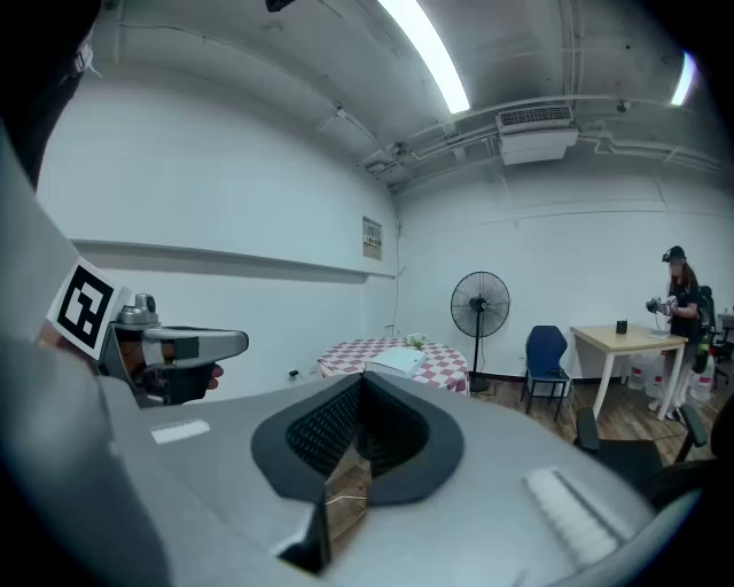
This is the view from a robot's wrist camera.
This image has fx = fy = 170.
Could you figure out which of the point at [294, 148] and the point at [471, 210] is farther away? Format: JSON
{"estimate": "point at [471, 210]"}
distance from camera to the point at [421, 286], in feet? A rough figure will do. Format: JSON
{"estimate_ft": 8}
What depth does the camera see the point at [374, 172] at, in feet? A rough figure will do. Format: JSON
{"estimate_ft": 7}
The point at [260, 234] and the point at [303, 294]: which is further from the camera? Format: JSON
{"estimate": "point at [303, 294]"}
